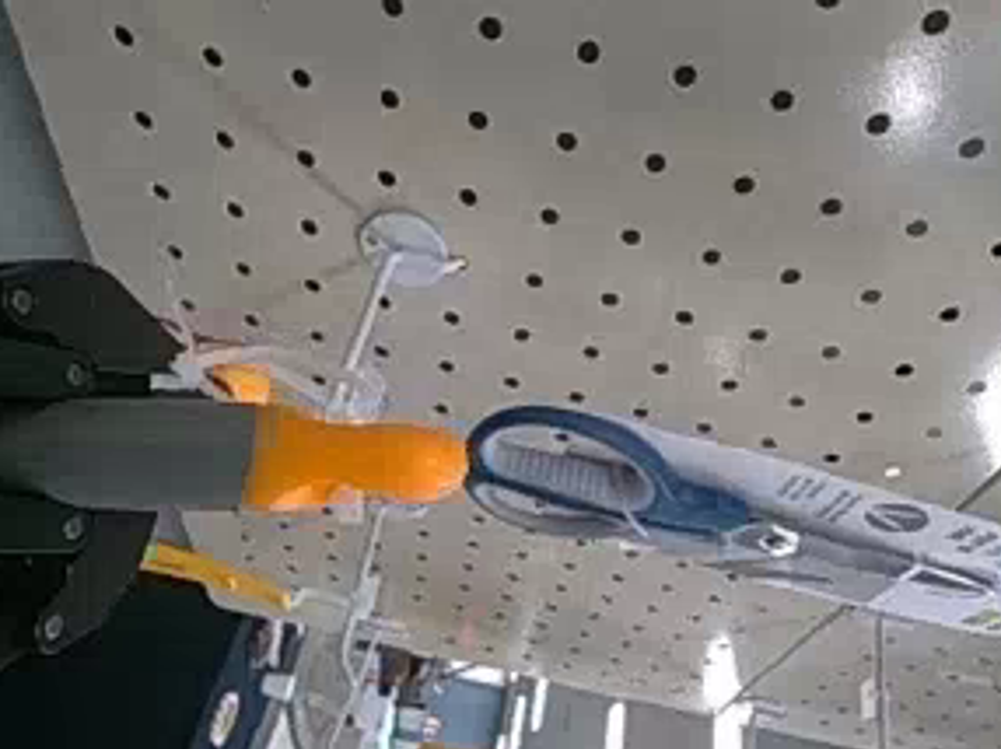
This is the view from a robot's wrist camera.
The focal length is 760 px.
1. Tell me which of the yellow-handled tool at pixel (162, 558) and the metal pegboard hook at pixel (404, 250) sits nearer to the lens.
The metal pegboard hook.
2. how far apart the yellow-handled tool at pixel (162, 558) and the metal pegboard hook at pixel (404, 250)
21.3 cm.
